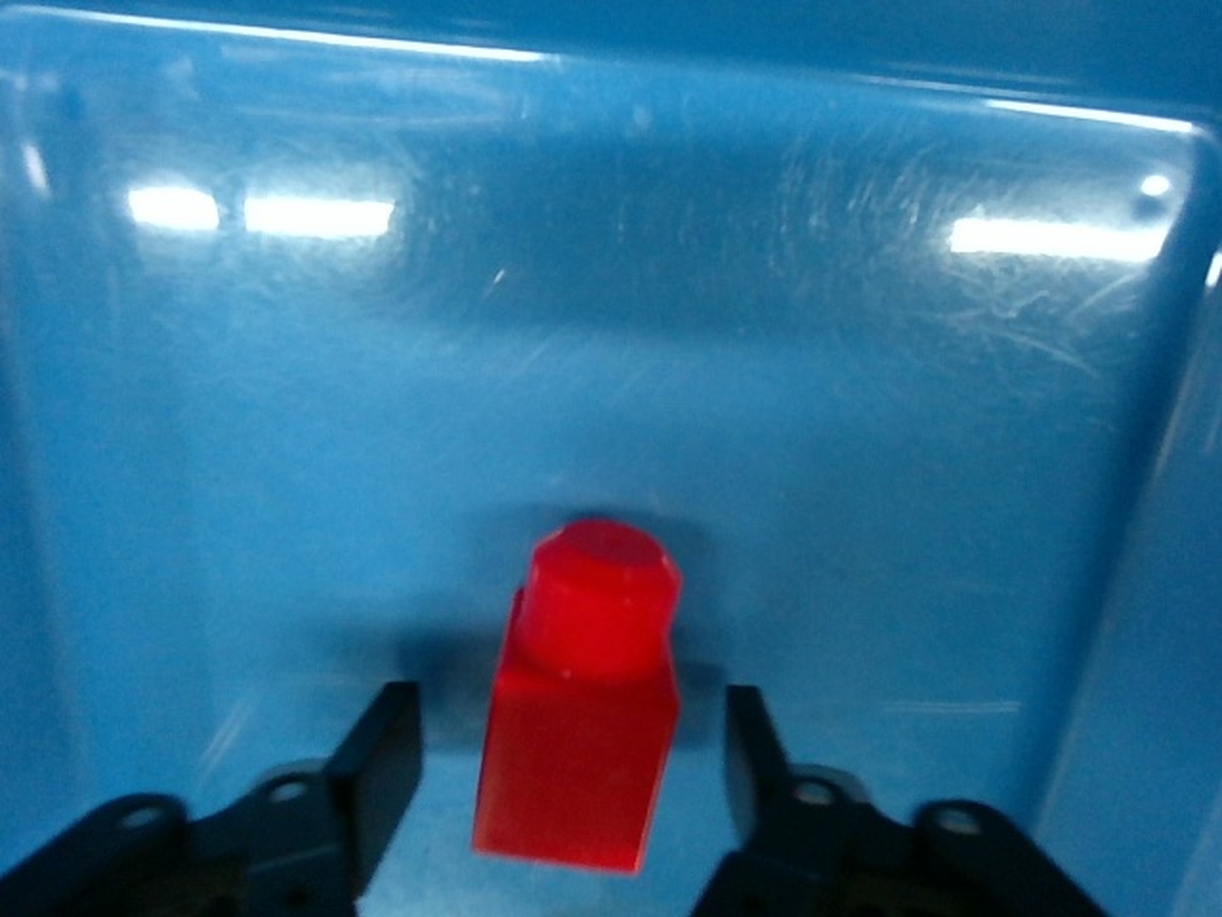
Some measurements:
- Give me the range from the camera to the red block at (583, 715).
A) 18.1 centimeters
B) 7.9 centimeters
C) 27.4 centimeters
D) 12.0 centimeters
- D) 12.0 centimeters
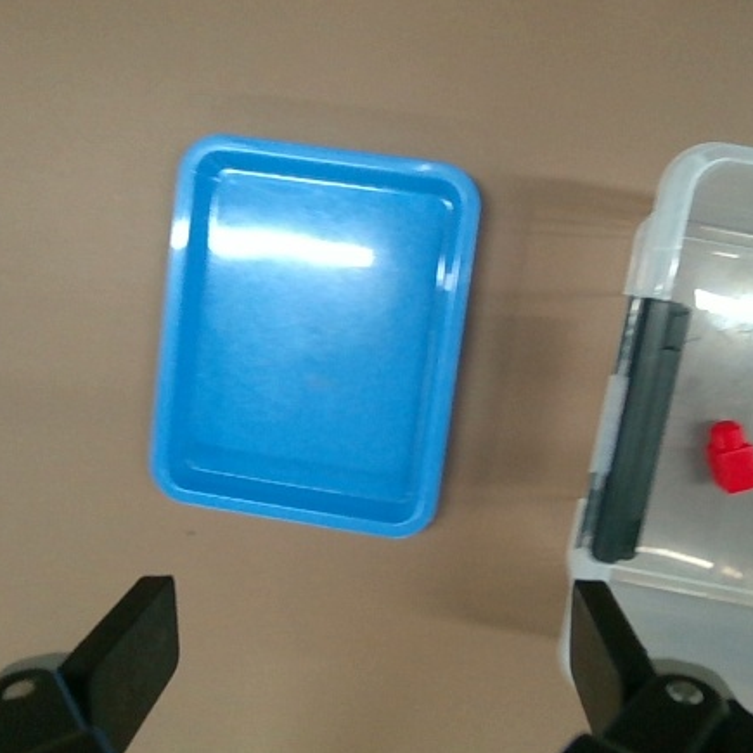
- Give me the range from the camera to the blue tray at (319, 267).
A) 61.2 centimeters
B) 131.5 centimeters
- A) 61.2 centimeters
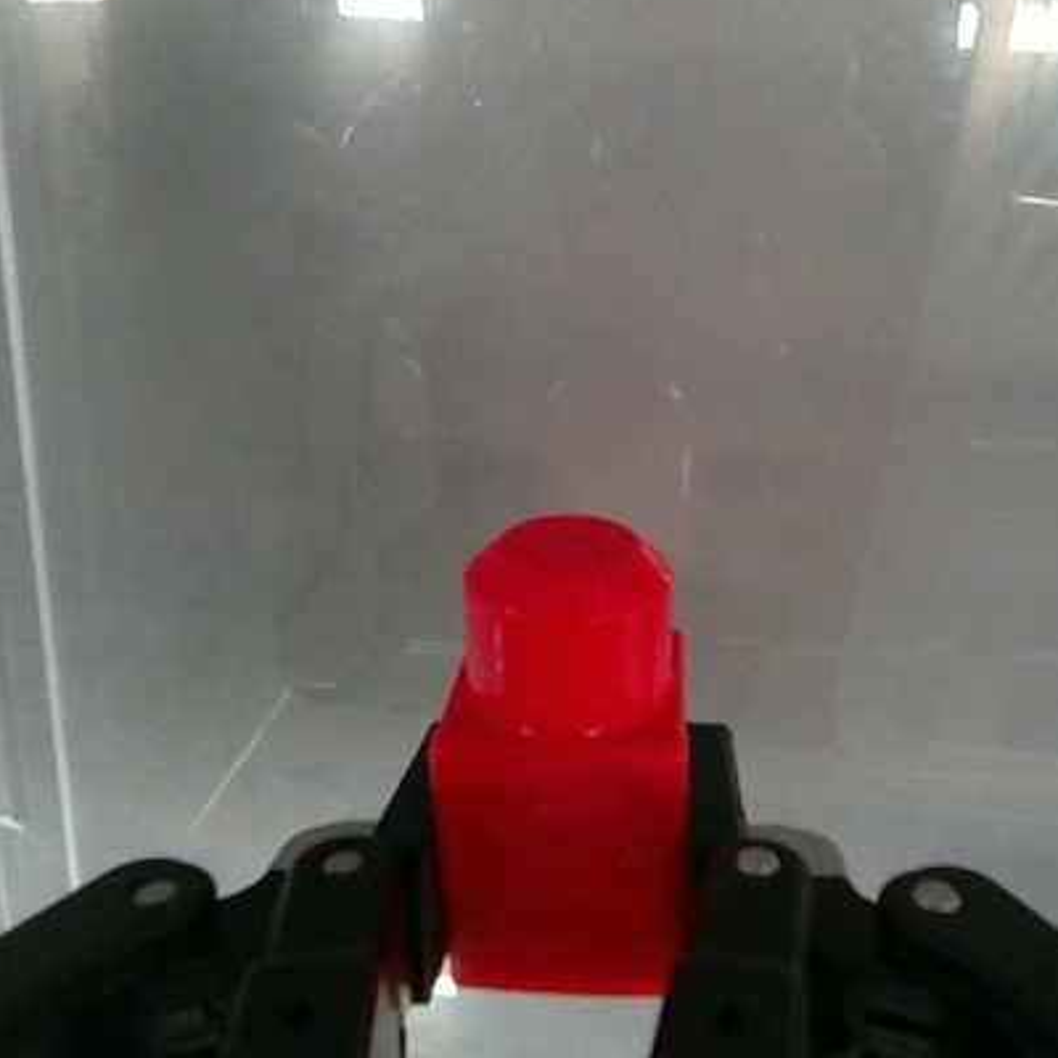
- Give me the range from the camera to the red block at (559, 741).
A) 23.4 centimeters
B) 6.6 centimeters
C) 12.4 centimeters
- C) 12.4 centimeters
